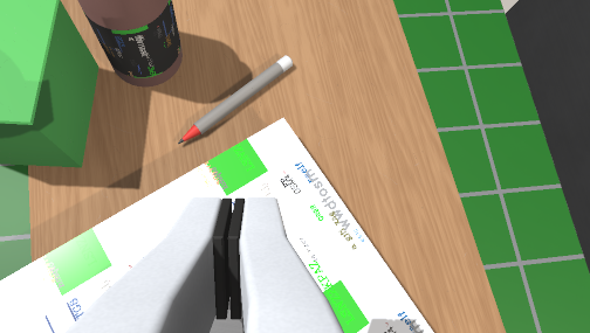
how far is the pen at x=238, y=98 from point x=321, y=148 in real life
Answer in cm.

7.4cm.

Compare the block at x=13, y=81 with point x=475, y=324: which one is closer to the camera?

The block at x=13, y=81.

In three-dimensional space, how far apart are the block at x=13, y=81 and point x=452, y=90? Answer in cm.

31.4cm.

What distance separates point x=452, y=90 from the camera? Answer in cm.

36.7cm.

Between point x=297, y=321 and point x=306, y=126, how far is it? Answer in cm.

27.6cm.

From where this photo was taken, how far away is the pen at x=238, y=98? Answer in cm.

32.8cm.

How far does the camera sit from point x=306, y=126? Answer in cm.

33.9cm.

